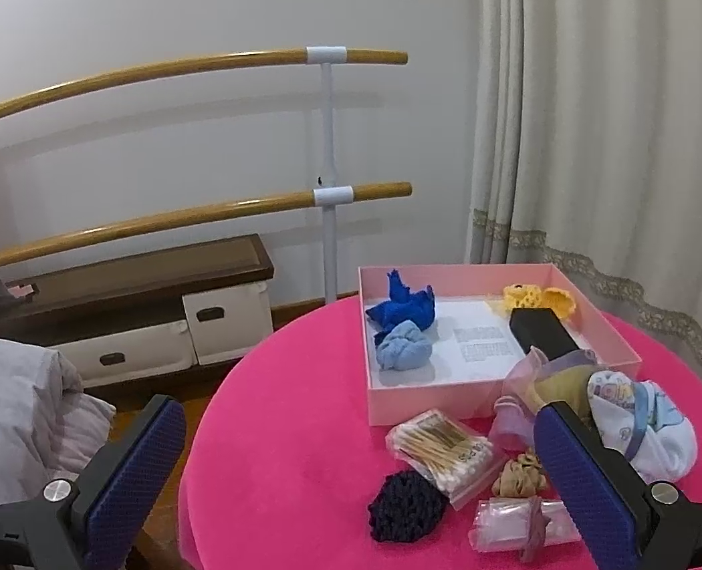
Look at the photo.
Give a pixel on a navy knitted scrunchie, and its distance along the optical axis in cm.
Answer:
(x=406, y=504), 33 cm
